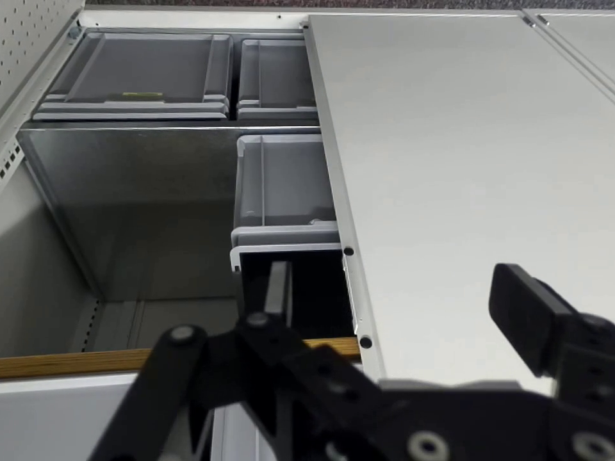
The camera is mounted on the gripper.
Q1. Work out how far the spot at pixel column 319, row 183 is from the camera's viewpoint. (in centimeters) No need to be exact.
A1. Approximately 81 cm.

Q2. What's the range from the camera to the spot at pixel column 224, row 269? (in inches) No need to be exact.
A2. Its depth is about 50 in.

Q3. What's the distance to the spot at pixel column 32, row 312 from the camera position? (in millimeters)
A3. 966 mm, roughly.

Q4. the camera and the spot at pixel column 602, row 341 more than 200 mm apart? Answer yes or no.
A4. no

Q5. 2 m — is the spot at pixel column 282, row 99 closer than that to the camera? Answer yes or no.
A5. yes

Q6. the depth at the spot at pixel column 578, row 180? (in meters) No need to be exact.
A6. That's 0.75 m.

